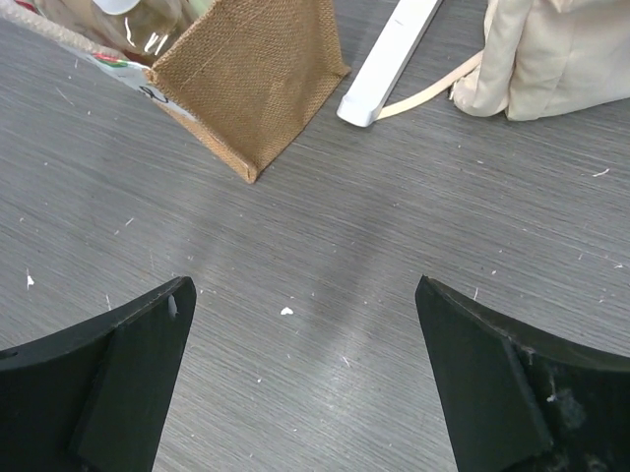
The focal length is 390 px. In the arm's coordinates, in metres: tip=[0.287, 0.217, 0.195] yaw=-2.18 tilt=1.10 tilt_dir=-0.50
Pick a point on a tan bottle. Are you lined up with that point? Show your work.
Tan bottle: pixel (143, 27)
Where the gripper would land, going straight down: (355, 307)
Gap right in the image ~ -0.098 m
Gap up in the image ~ 0.152 m
Image right, in the arm's axes = (cos(yaw), sin(yaw)) = (cos(-2.18), sin(-2.18)) = (-0.572, -0.820)
Image up, in the arm's axes = (-sin(yaw), cos(yaw)) = (0.820, -0.572)
Move = gap right * image right + gap up * image up = -0.098 * (-0.572, -0.820) + 0.152 * (0.820, -0.572) = (0.181, -0.007) m
Target = tip + move = (0.287, 0.217) + (0.181, -0.007) = (0.468, 0.210) m
Distance to move = sqrt(0.181**2 + (-0.007)**2) = 0.181 m
Lined up (within 0.02 m)? 0.181 >= 0.02, so no
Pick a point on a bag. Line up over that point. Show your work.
Bag: pixel (252, 71)
Where the gripper would land, going straight down: (355, 307)
Gap right in the image ~ -0.054 m
Gap up in the image ~ 0.156 m
Image right, in the arm's axes = (cos(yaw), sin(yaw)) = (cos(-2.18), sin(-2.18)) = (-0.572, -0.820)
Image up, in the arm's axes = (-sin(yaw), cos(yaw)) = (0.820, -0.572)
Move = gap right * image right + gap up * image up = -0.054 * (-0.572, -0.820) + 0.156 * (0.820, -0.572) = (0.159, -0.045) m
Target = tip + move = (0.287, 0.217) + (0.159, -0.045) = (0.446, 0.172) m
Distance to move = sqrt(0.159**2 + (-0.045)**2) = 0.165 m
Lined up to begin with (within 0.02 m)? 0.165 >= 0.02, so no
